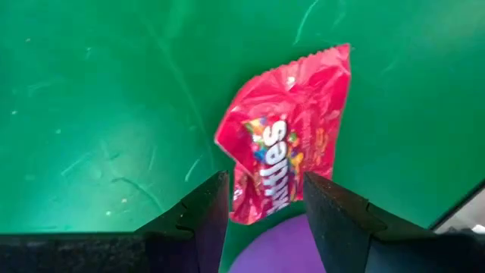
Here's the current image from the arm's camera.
1. If y counts upward from the bottom of the image, does min(y of the purple cup at [280, 250], y of the red candy packet at [284, 155]) equal the y of the purple cup at [280, 250]?
1. yes
2. no
1
2. If you crop this photo from the bottom edge upward, is the purple cup at [280, 250] the last of the two to be cut away, compared with the red candy packet at [284, 155]?
1. yes
2. no
2
